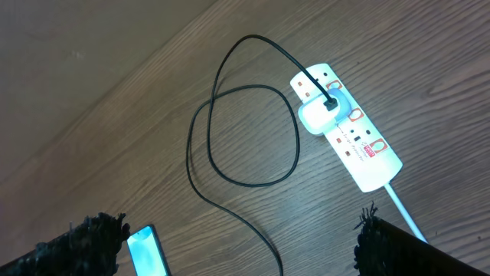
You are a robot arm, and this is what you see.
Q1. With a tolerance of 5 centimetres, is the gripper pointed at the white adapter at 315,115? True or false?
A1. False.

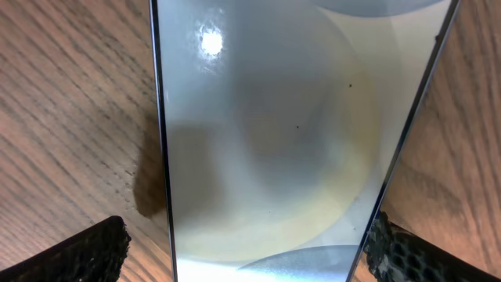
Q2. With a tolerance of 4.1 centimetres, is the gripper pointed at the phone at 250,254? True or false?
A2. True.

